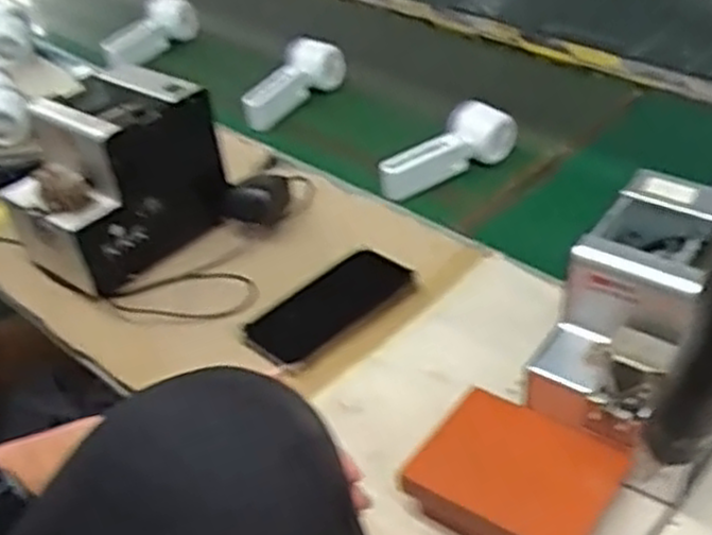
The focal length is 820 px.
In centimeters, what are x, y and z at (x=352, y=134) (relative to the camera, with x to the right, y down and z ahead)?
(-0.2, -17.8, 113.5)

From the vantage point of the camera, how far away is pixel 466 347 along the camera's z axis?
0.702 meters

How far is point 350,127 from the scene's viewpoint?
3.729 feet

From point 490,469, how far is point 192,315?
35.9 centimetres

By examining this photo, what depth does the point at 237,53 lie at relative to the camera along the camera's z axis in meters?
1.449

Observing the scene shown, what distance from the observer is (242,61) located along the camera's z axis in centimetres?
145.5

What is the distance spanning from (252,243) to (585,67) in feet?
2.027

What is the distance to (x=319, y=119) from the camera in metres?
1.135

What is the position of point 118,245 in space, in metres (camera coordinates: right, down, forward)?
(-0.230, -0.019, 0.815)

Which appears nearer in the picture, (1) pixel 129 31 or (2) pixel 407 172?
(2) pixel 407 172

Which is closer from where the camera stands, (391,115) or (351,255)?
(351,255)

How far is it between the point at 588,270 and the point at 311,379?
25.2cm

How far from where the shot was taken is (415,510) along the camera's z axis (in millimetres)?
568

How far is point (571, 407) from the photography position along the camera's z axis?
55.9cm

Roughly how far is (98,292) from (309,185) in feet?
0.866

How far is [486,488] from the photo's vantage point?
1.768ft

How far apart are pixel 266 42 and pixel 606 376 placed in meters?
1.080

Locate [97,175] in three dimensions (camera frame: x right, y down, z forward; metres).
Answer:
(-0.252, -0.088, 0.827)

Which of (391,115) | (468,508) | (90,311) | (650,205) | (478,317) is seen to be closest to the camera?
(468,508)

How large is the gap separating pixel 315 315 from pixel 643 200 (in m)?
0.307

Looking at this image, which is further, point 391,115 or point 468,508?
point 391,115

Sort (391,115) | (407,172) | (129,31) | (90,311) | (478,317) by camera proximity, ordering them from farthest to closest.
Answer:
1. (129,31)
2. (391,115)
3. (407,172)
4. (90,311)
5. (478,317)

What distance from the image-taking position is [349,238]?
854 mm
